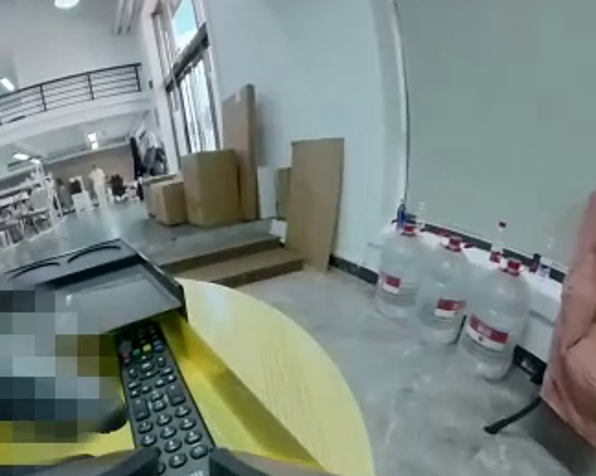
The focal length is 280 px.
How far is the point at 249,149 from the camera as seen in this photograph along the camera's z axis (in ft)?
8.599

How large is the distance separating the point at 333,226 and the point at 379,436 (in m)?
1.512

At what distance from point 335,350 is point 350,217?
102.9 cm

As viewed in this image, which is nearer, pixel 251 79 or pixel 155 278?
pixel 155 278

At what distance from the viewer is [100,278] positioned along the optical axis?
0.875 feet

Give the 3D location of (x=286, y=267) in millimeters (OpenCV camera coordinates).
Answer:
(-89, 228, 2265)

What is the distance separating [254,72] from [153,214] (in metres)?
2.031

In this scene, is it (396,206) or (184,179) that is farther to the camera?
(184,179)

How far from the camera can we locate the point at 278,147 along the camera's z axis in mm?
2670

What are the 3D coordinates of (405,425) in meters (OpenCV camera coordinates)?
(0.465, 0.666, 0.956)

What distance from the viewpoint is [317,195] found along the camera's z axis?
2298 millimetres

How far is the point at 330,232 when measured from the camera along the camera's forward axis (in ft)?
7.255

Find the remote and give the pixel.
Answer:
(157, 399)

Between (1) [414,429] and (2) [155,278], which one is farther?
(1) [414,429]

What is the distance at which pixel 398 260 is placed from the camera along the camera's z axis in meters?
1.590

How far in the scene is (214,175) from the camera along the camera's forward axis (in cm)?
261.1

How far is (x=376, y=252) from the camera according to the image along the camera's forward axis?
6.492 feet

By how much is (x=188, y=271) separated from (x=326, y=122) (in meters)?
1.539
